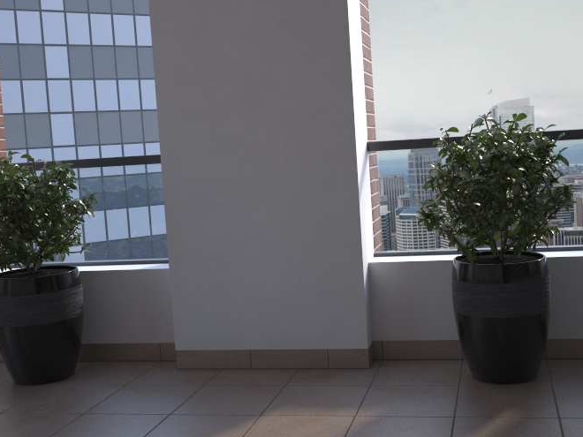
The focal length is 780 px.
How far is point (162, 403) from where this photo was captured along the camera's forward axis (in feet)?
11.7

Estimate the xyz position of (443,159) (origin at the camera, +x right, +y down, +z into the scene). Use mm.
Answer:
(780, -303, 3964)

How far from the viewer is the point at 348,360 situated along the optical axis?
12.6 ft

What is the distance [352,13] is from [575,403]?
80.4 inches

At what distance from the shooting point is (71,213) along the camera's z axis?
4.05 m

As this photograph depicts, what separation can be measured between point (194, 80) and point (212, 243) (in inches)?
31.9

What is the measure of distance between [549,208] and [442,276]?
0.77 metres

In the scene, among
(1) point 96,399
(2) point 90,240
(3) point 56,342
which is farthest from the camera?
(2) point 90,240

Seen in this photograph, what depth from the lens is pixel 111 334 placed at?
4326 millimetres

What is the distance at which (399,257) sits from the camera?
4018 millimetres

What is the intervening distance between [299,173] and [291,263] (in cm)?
45

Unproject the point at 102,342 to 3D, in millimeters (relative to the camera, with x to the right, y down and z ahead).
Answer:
(-1023, 674, 4347)

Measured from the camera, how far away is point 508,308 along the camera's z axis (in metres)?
3.31

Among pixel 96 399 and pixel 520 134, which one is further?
pixel 96 399

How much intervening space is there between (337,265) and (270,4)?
130 cm

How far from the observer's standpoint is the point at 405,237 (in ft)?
13.3

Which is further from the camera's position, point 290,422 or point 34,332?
point 34,332

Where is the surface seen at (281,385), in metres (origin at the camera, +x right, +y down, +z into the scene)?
(-0.05, 0.78, 3.67)

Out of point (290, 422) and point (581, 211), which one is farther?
point (581, 211)

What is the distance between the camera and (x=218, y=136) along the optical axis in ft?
12.8

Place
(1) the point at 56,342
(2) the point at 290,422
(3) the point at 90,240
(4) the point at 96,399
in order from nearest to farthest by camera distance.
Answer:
1. (2) the point at 290,422
2. (4) the point at 96,399
3. (1) the point at 56,342
4. (3) the point at 90,240

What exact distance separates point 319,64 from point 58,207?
1467 millimetres

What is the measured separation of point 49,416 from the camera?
3.50 metres
